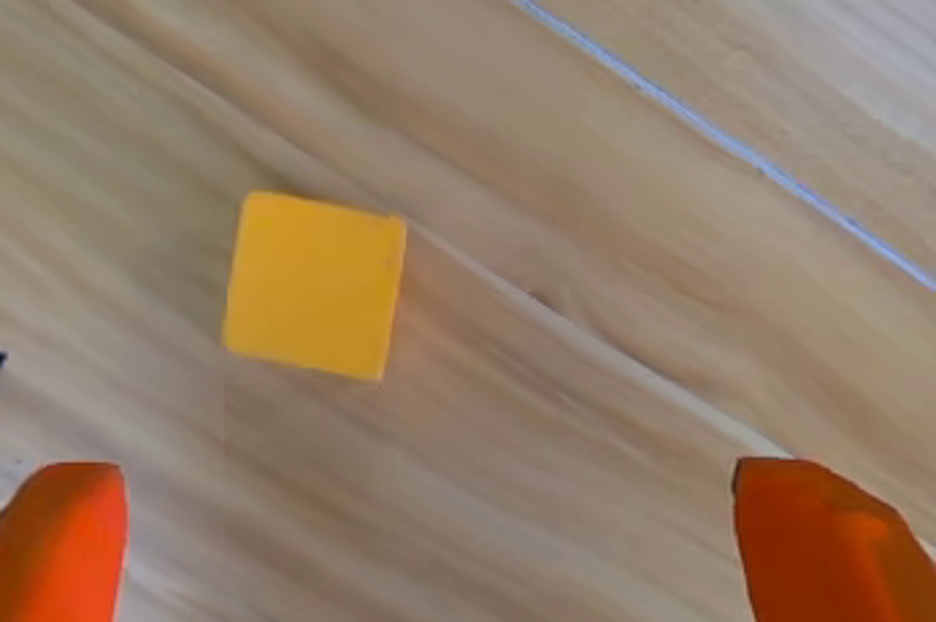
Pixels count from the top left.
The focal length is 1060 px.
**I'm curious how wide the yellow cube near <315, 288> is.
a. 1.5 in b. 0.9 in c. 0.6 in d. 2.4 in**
a

